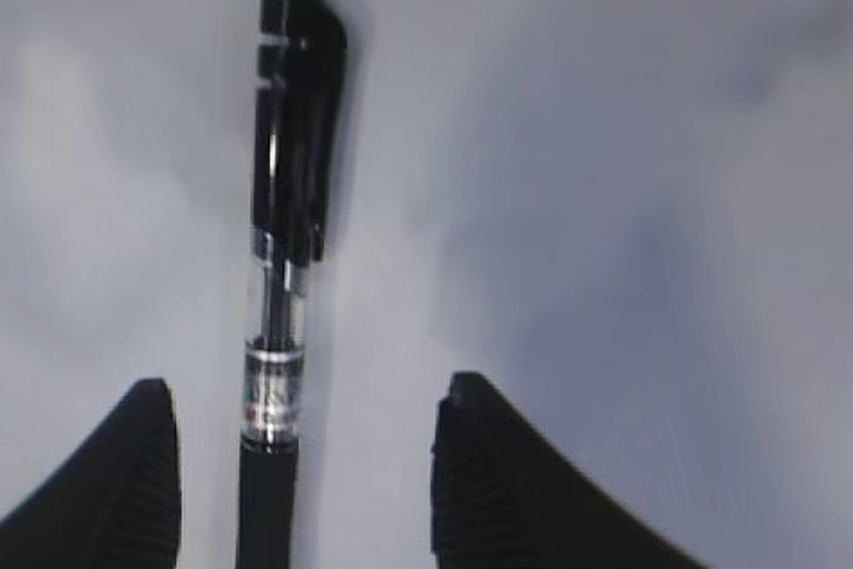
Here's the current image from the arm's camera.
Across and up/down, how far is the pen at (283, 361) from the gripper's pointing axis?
left: 2 millimetres, down: 22 millimetres
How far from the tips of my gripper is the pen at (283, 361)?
48 millimetres
